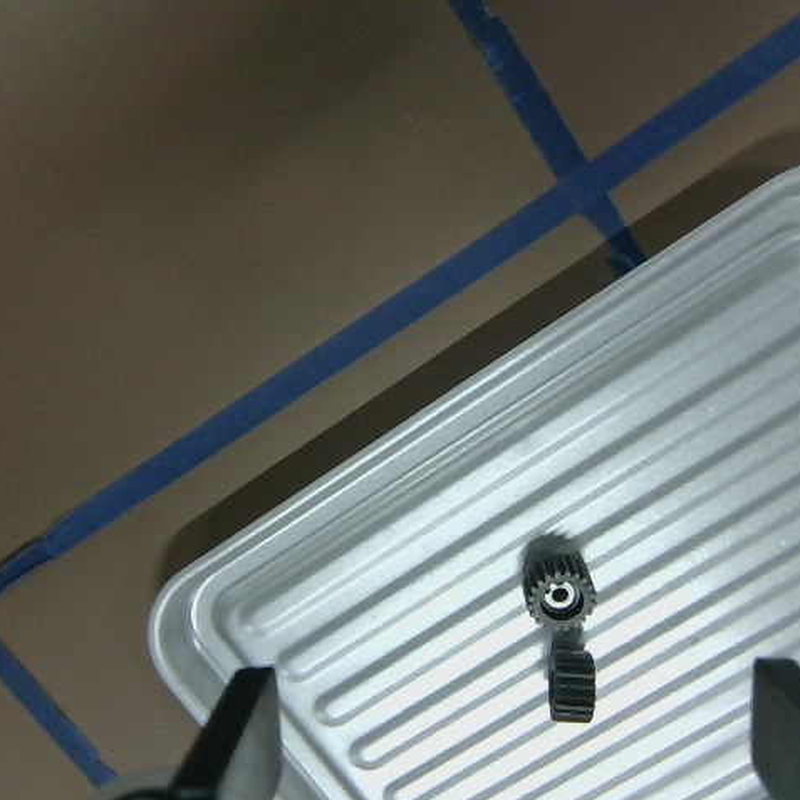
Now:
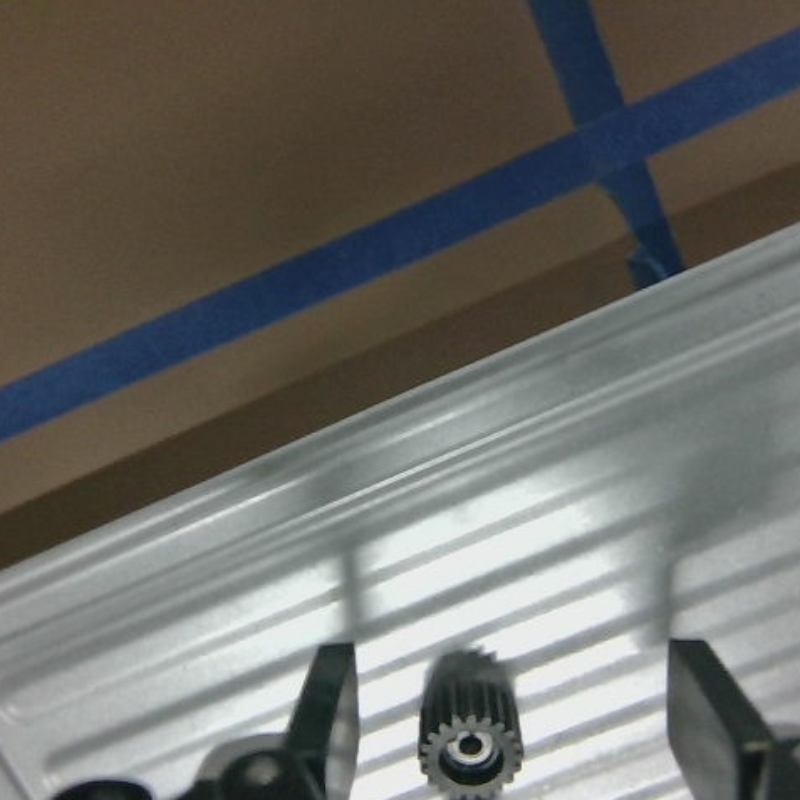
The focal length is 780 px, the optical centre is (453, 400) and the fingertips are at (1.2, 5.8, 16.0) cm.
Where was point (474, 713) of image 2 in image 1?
[558, 570]
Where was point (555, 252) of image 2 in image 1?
[559, 263]
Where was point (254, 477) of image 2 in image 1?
[388, 444]
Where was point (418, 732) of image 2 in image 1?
[523, 594]
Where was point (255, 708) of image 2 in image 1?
[414, 597]
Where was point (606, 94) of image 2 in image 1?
[574, 157]
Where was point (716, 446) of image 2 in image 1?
[688, 369]
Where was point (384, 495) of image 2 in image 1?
[475, 440]
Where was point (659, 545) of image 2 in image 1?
[662, 442]
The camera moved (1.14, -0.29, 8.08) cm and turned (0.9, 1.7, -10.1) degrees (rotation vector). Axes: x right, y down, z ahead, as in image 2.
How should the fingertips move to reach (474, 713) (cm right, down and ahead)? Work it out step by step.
In image 1: (558, 570)
Lens distortion: small
With the camera's turn undone = (558, 570) rotated by (-0.9, -1.7, 10.1) degrees = (503, 596)
Shift in y = 596 - 713 = -117 px
Pixels from centre = 596 - 400 = 196 px
Depth = (focal length · move down - pixels from centre · move ahead) / shift = (780 · (-0.29) - 196 · 8.08) / (-117) = (-226.2 - 1583.68) / (-117) = -1809.88 / (-117) = 15.5 cm
Right of the camera = (x - centre x) · depth / focal length = (474 - 453) · 15.5 / 780 = 0.4 cm
Down from the camera = (y - centre y) · depth / focal length = (713 - 400) · 15.5 / 780 = 6.2 cm
From the fingertips = (right, down, depth) - fingertips = (0.4, 6.2, 15.5) - (1.2, 5.8, 16.0) = (-0.8, 0.4, -0.5) cm
Is that point where the fingertips would close? yes
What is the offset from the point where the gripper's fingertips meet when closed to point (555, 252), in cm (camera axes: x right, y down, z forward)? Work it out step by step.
In image 1: (559, 263)
Lens distortion: small
With the camera's turn undone = (559, 263) rotated by (-0.9, -1.7, 10.1) degrees = (557, 295)
Shift in y = 295 - 252 = 43 px
Pixels from centre = 295 - 400 = -105 px
Depth = (focal length · move down - pixels from centre · move ahead) / shift = (780 · (-0.29) - (-105) · 8.08) / 43 = (-226.2 - (-848.4)) / 43 = 622.2 / 43 = 14.5 cm
Right of the camera = (x - centre x) · depth / focal length = (555 - 453) · 14.5 / 780 = 1.9 cm
Down from the camera = (y - centre y) · depth / focal length = (252 - 400) · 14.5 / 780 = -2.8 cm
From the fingertips = (right, down, depth) - fingertips = (1.9, -2.8, 14.5) - (1.2, 5.8, 16.0) = (0.7, -8.6, -1.5) cm
Is that point where the fingertips would close? no
